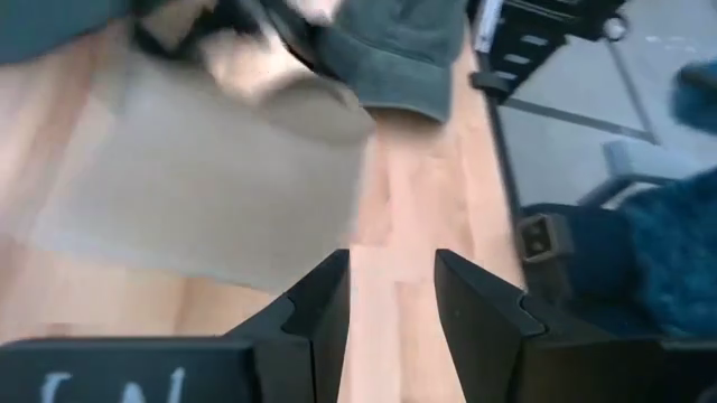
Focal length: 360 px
Input: Compare point (80, 124) with point (313, 105): which one is closer to the camera?
Output: Point (80, 124).
Input: Estimate how far from the lens point (546, 241) is.
Output: 14.5 inches, roughly.
Input: Check the photo: how much farther is point (398, 63) than point (166, 253)?
Output: It's 4.7 inches farther away.
Input: Need depth of point (552, 264) from the camera.
Output: I'd estimate 14.2 inches.
